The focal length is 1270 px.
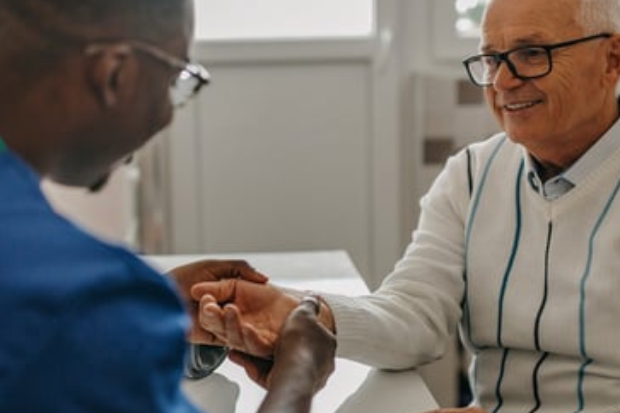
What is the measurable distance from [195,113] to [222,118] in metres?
0.08

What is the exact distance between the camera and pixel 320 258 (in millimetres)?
2305

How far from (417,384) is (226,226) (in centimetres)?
203

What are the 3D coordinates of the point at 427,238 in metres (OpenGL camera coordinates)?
(0.18, -0.05, -1.89)

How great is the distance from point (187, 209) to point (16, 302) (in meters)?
2.78

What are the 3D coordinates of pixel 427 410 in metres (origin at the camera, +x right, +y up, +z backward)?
(0.14, -0.25, -1.54)

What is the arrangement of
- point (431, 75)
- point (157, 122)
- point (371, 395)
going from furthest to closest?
point (431, 75) → point (371, 395) → point (157, 122)

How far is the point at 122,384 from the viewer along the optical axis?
0.90m

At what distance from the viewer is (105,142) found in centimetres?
101

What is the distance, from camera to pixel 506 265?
1.77 meters

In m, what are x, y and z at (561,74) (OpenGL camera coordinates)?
(0.34, 0.18, -1.72)

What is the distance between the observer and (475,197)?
1.87 m

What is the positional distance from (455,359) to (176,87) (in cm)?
270

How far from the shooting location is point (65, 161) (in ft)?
3.32

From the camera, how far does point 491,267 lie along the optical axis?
1790 mm

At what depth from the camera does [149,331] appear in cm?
92

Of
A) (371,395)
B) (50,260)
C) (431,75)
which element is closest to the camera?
(50,260)

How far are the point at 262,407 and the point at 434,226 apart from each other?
76 cm

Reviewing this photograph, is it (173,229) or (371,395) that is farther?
(173,229)

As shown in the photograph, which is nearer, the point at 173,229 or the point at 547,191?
the point at 547,191

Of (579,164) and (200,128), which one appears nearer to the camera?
(579,164)

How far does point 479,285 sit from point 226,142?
6.24ft

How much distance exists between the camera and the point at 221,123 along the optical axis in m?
3.61
